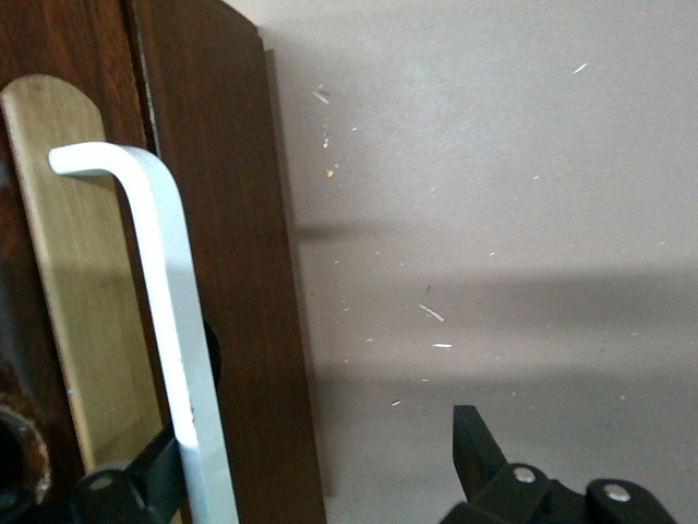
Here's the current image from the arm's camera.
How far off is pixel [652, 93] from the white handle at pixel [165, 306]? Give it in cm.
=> Approximately 23.5 cm.
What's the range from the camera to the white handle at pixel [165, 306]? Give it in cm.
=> 11.8 cm from the camera.
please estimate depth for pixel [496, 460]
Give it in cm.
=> Pixel [496, 460] sits about 11.4 cm away.
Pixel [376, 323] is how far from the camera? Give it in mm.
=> I'd say 265 mm.
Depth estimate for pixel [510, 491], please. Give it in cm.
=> The camera is 9.8 cm from pixel [510, 491].
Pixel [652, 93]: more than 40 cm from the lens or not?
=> no
